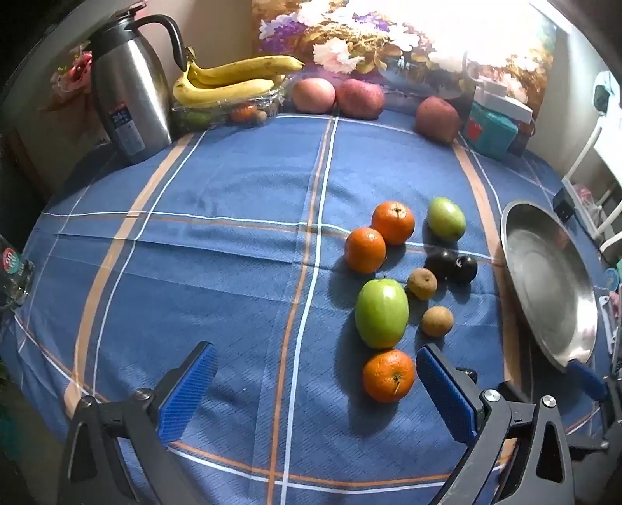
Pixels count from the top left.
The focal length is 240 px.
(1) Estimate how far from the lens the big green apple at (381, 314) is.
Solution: The big green apple at (381, 314) lies at roughly 14.9 cm from the camera.
